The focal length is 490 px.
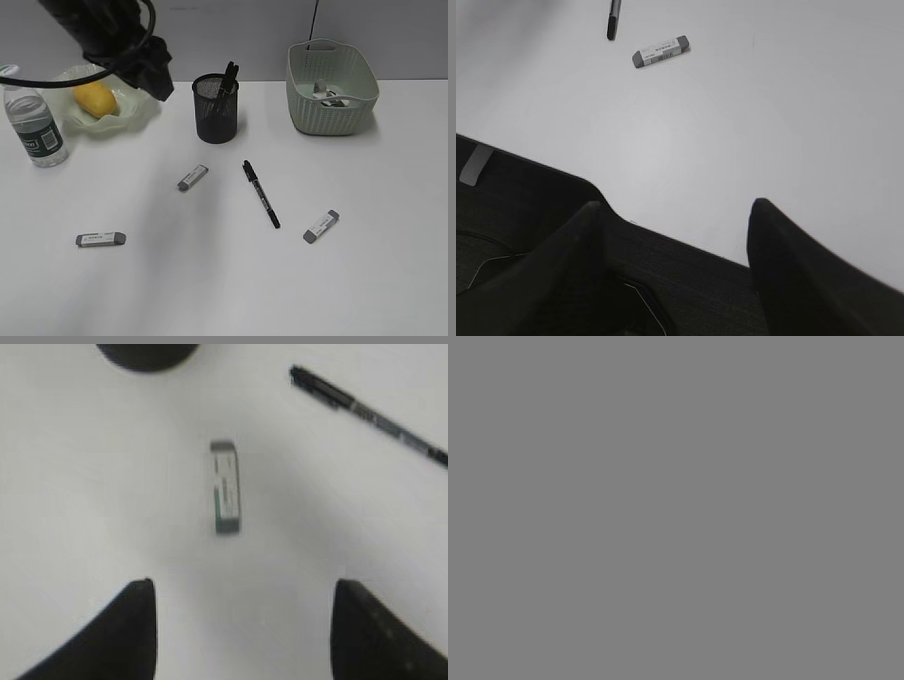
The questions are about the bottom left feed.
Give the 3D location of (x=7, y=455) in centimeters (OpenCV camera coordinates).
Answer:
(-14.5, -3.8, 33.8)

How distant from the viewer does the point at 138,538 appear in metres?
0.328

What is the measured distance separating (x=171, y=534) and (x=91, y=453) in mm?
78

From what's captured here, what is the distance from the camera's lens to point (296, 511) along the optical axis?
1.068 feet

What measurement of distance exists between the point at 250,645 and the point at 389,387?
0.195m

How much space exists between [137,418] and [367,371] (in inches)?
6.36

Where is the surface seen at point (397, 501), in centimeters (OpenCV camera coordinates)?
(11.4, -0.7, 32.3)

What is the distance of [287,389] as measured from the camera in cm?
33.5

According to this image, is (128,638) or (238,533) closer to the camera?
(128,638)

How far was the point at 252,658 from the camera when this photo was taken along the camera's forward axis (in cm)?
31.8

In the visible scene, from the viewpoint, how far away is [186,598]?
0.323 metres

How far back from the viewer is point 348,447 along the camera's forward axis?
32.9 cm

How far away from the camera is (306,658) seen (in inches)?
12.45

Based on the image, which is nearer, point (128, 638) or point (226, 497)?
point (128, 638)

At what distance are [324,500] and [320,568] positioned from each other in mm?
45

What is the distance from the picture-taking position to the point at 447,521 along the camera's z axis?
320 mm

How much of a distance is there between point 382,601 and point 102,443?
0.212 meters

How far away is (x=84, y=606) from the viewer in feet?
1.069

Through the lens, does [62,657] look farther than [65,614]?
No

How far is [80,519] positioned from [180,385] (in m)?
0.113

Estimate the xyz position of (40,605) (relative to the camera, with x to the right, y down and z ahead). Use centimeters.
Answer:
(-11.7, 5.9, 32.7)
